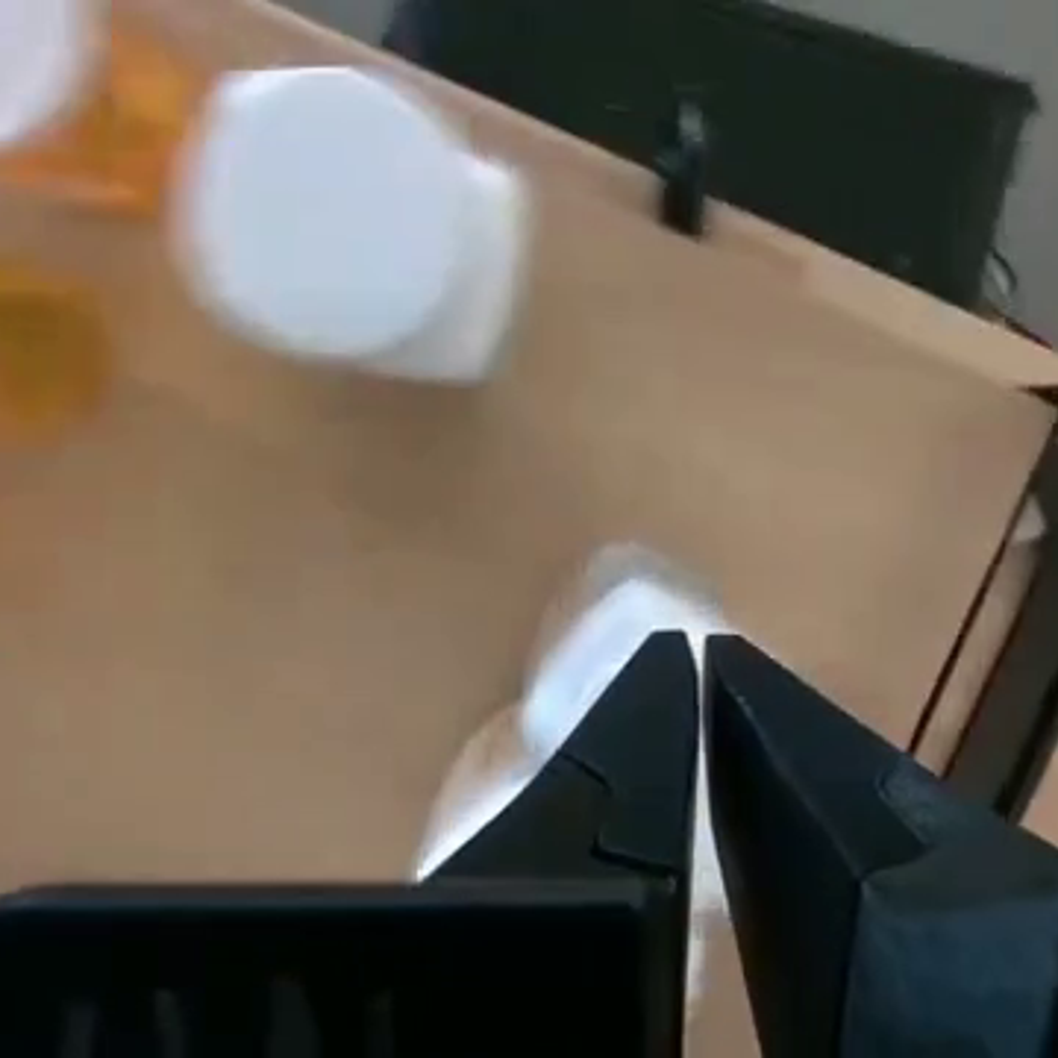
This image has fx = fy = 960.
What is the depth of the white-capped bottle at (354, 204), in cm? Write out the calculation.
Physical size ~ 4.5 cm
Endpoints: (327, 362), (376, 78)
Size in pixels = sqrt((376 - 327)**2 + (362 - 78)**2) = 288 px
Distance = focal length * physical size / size in pixels = 960 * 4.5 / 288 = 15.0 cm
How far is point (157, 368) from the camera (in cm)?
21.4
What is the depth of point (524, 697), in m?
0.225
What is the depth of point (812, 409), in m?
0.226
